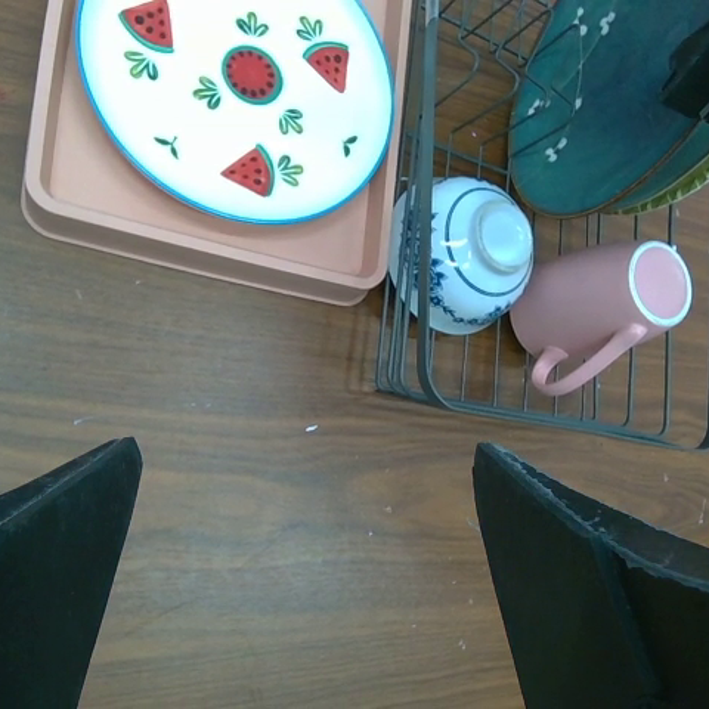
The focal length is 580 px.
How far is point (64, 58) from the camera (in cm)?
33.1
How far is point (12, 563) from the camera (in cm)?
8.9
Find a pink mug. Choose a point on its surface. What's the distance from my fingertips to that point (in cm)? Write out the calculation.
Where the fingertips would meet: at (304, 454), depth ≈ 14.8 cm
Pink mug: at (600, 302), depth ≈ 38.8 cm
Forward = object depth − fingertip depth = 38.8 − 14.8 = 24.0 cm
Right of the fingertips ≈ 18.7 cm
Down from the fingertips ≈ -6.3 cm
Distance = √(forward² + right² + down²) = √(24.0² + 18.7² + (-6.3)²) = 31.1 cm
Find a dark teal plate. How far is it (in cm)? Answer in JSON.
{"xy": [597, 144], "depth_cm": 40.4}
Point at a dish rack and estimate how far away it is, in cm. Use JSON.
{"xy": [659, 398], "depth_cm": 54.6}
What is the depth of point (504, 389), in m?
0.47
